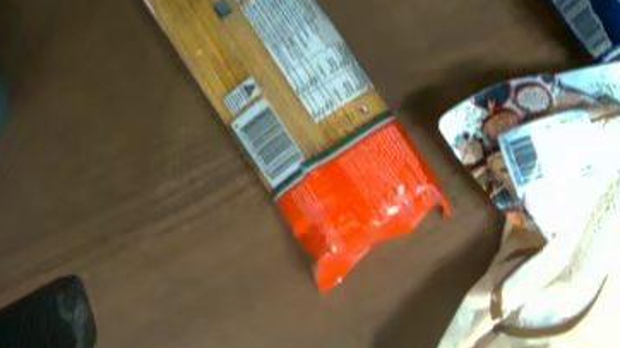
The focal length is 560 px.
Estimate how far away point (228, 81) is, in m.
0.32
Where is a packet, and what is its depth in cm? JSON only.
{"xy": [268, 59], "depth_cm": 31.2}
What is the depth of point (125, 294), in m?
0.34
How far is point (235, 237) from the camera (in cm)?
33.6
